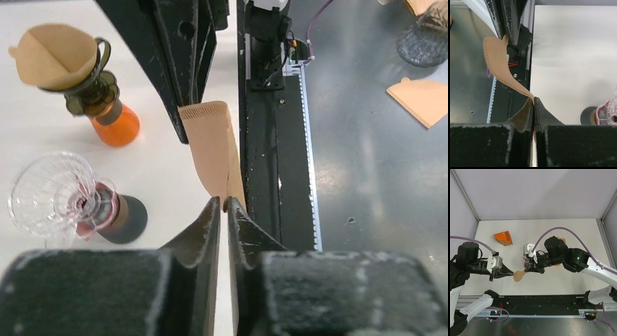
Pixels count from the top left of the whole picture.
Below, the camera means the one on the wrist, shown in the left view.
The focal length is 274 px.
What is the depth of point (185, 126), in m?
0.159
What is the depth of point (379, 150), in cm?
53.2
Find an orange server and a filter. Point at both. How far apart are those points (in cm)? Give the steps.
Orange server: pixel (116, 126), depth ≈ 52.2 cm
Filter: pixel (213, 150), depth ≈ 15.5 cm
Offset across the image ≈ 21.7 cm
Depth offset = 52.2 - 15.5 = 36.7 cm
Distance = sqrt(offset across the image^2 + depth offset^2) = sqrt(21.7^2 + 36.7^2) = 42.6 cm
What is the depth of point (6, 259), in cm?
50.8
